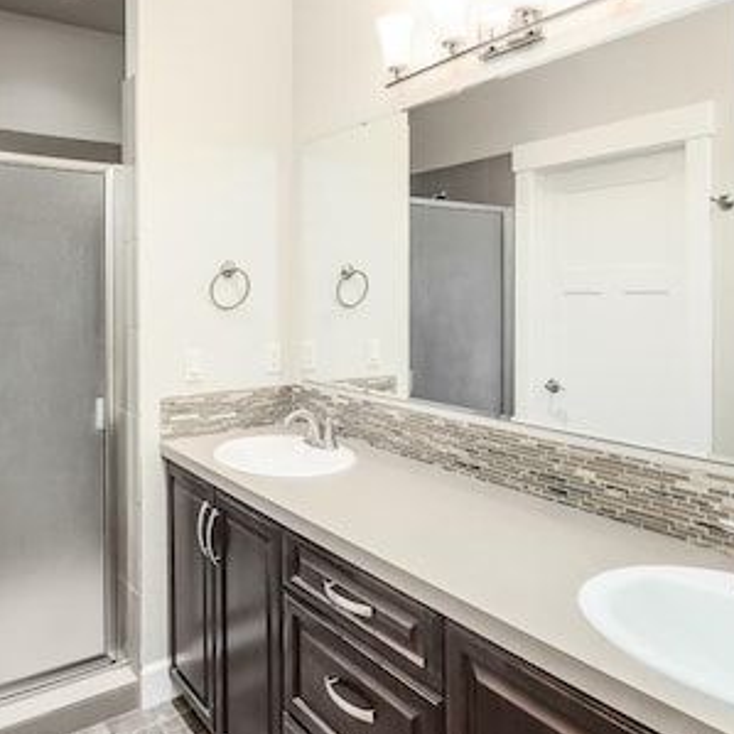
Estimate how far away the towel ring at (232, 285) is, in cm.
234.3
